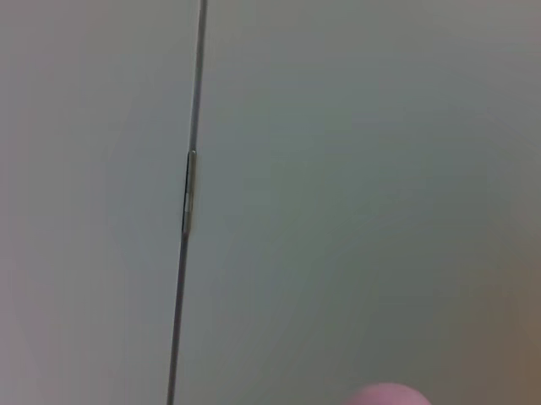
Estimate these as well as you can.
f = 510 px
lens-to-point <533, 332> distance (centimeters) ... 36.5
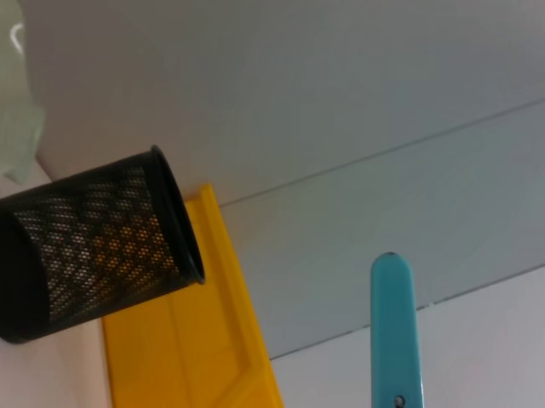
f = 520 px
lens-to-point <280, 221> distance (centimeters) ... 57.1
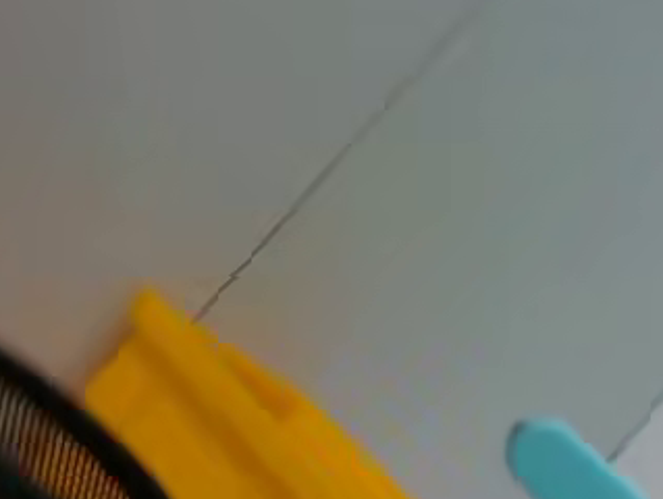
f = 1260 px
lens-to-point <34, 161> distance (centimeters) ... 42.7
